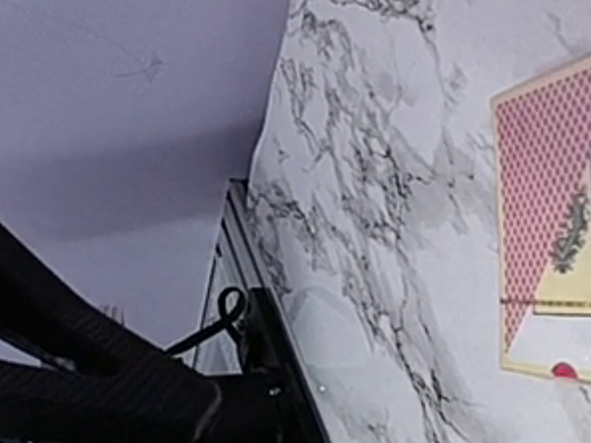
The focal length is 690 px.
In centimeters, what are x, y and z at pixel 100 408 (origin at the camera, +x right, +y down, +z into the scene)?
(-2.6, 2.6, 8.9)

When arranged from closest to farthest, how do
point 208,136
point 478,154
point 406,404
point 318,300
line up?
point 478,154
point 406,404
point 318,300
point 208,136

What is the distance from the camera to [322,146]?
0.412 metres

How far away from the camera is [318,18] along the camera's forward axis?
41.4 centimetres

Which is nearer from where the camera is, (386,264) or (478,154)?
(478,154)

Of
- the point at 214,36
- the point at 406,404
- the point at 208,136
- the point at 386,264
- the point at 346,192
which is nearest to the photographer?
the point at 406,404

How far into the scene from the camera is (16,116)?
20.10 inches

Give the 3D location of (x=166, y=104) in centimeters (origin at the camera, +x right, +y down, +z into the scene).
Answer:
(-10.2, -9.4, 53.8)

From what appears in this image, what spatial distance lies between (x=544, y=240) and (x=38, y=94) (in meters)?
0.422

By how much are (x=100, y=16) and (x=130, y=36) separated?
0.028 m

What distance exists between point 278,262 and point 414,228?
183 mm

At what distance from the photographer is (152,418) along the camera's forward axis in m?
0.090

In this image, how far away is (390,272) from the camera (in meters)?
0.331

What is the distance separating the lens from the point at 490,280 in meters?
0.258

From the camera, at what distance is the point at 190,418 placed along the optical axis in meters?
0.093

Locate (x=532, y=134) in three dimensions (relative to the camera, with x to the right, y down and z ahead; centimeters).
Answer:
(7.4, -2.6, 20.5)

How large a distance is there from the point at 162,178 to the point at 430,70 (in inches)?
13.33

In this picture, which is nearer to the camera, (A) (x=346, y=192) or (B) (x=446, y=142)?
(B) (x=446, y=142)

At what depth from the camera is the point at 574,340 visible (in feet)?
0.609

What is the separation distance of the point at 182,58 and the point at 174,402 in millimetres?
451

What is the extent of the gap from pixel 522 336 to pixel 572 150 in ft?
0.195

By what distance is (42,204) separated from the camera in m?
0.573

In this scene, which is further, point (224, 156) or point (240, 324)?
point (224, 156)
